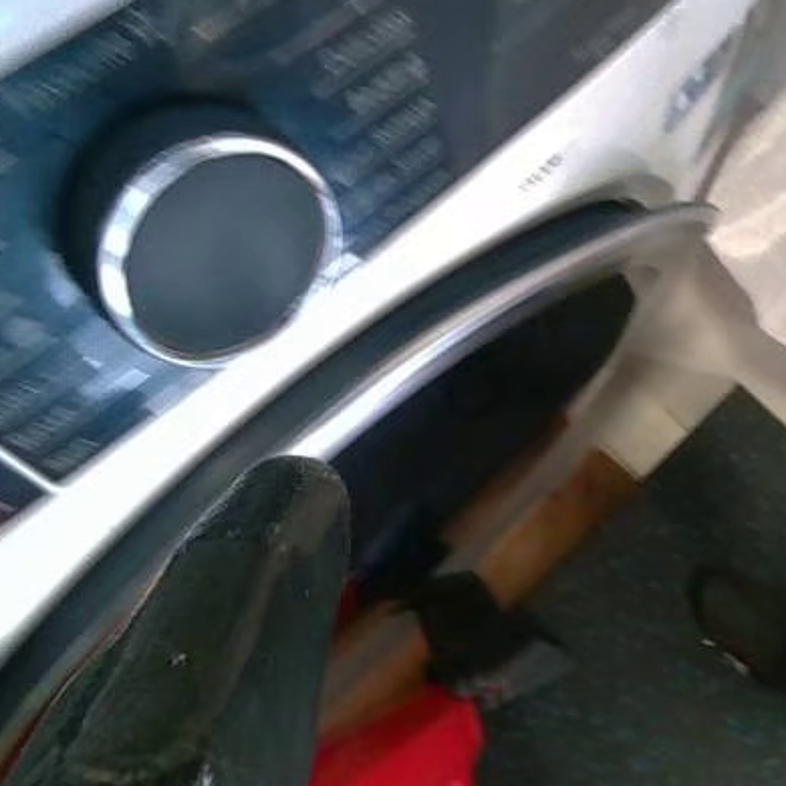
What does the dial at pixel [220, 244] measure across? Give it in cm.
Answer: Just about 4.7cm.
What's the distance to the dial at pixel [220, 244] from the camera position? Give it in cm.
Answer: Its depth is about 16.1cm.
